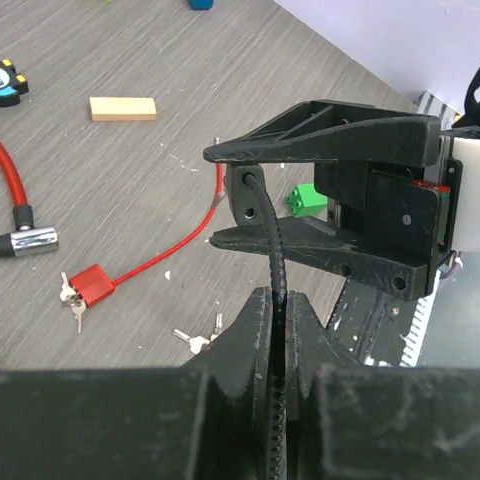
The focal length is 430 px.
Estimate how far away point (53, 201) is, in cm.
46.2
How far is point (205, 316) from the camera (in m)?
0.477
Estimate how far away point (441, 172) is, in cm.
21.4
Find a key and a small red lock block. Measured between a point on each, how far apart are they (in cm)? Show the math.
Key: at (79, 305), depth ≈ 42.8 cm
Small red lock block: at (91, 282), depth ≈ 42.6 cm
Gap across the image ≈ 2.7 cm
Depth gap = 42.8 − 42.6 = 0.2 cm
Distance = √(gap across the image² + depth gap²) = √(2.7² + 0.2²) = 2.7 cm
